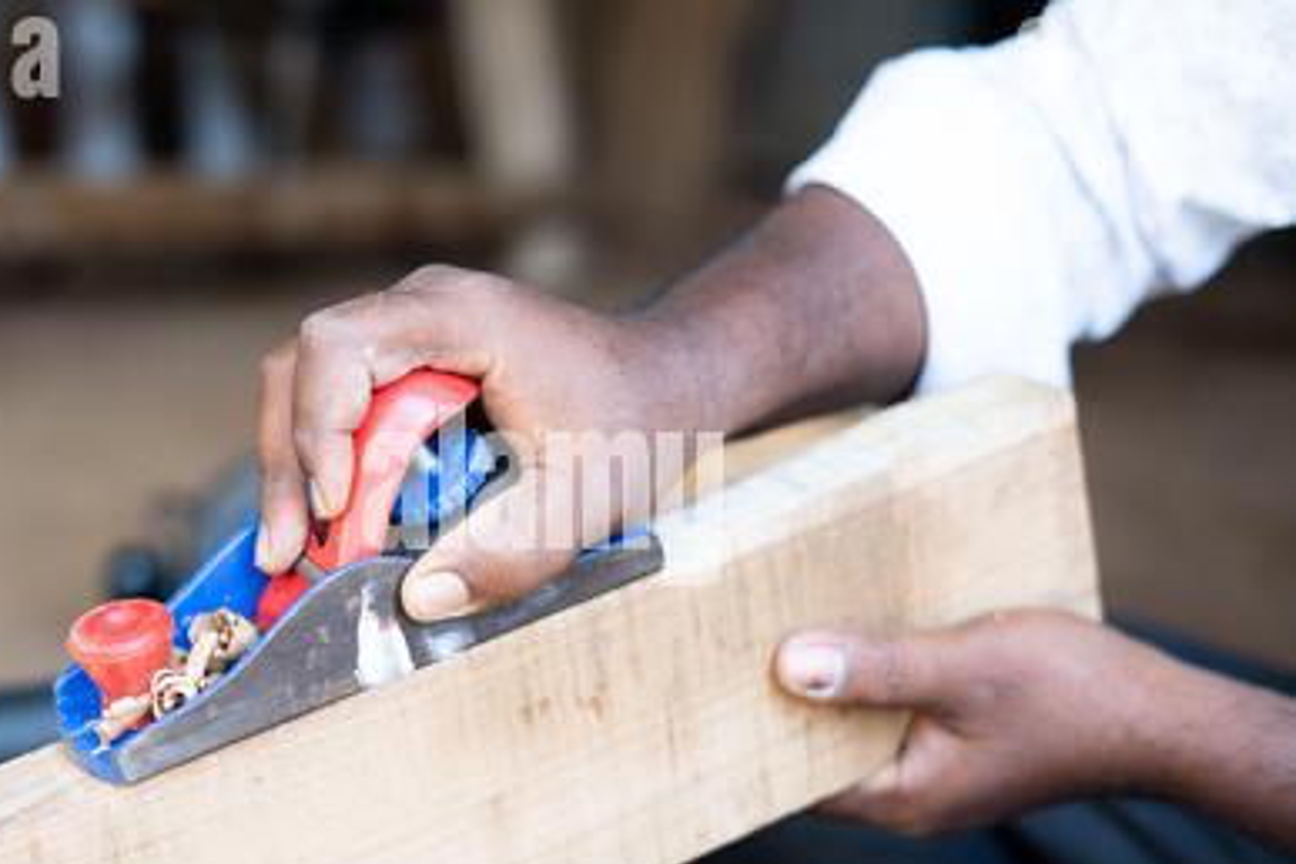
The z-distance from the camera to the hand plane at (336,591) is 93.8 cm.
